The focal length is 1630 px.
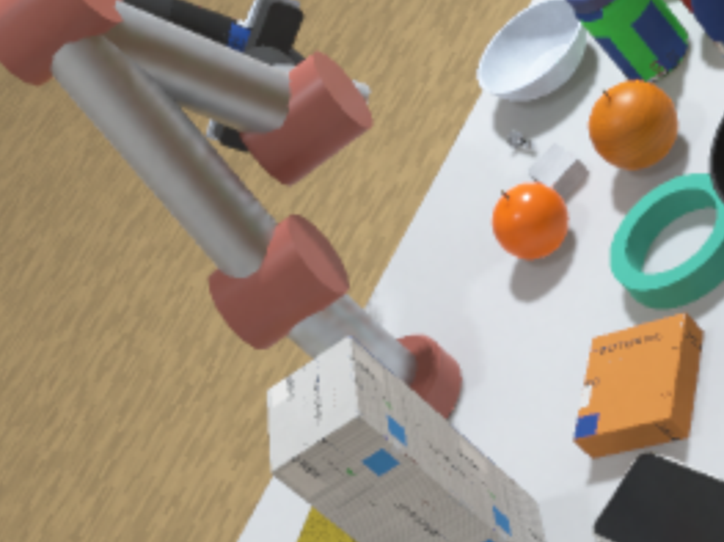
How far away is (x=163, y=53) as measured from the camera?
113.1 centimetres

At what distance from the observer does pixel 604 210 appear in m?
1.259

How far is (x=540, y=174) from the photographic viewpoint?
1.311 meters

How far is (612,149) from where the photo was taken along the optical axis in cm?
122.5

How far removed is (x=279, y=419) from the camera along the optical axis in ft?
3.276

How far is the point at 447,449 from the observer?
102.9 cm

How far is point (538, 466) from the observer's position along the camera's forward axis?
113.1 centimetres

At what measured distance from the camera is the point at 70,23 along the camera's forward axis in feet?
3.587

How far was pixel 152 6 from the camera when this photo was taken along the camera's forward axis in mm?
1340

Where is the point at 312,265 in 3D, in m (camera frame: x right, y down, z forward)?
(-0.035, -0.004, 1.144)
